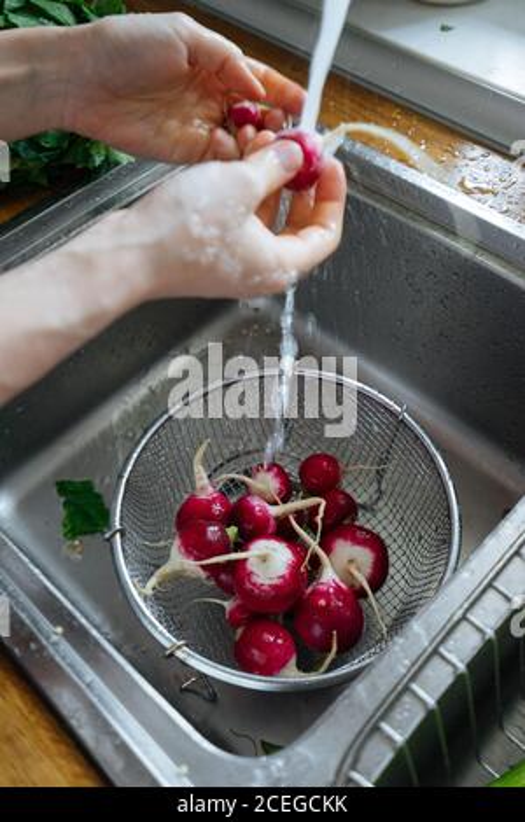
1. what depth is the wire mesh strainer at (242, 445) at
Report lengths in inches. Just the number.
30.6
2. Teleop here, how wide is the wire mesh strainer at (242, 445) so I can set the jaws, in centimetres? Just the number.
20.0
